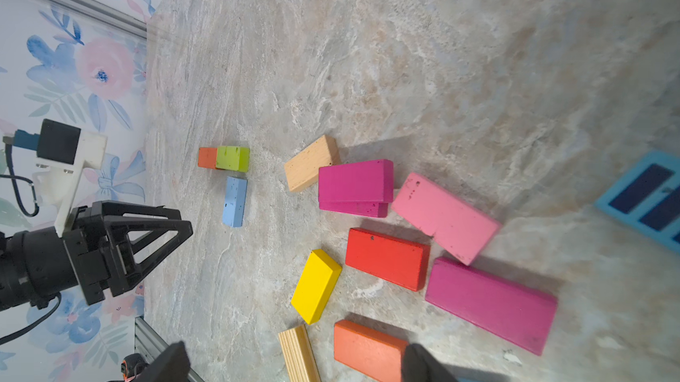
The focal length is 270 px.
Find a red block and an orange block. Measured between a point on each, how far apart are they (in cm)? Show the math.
Red block: at (395, 259), depth ≈ 19.8 cm
Orange block: at (366, 349), depth ≈ 21.4 cm
Offset across the image ≈ 7.2 cm
Depth offset = 21.4 - 19.8 = 1.6 cm
Straight-line distance = √(offset across the image² + depth offset²) = √(7.2² + 1.6²) = 7.4 cm
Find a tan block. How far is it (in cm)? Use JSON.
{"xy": [320, 153], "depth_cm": 25.1}
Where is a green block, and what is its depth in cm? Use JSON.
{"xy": [232, 155], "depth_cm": 35.8}
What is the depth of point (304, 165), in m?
0.267
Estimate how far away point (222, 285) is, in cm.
40.1
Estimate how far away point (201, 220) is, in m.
0.453
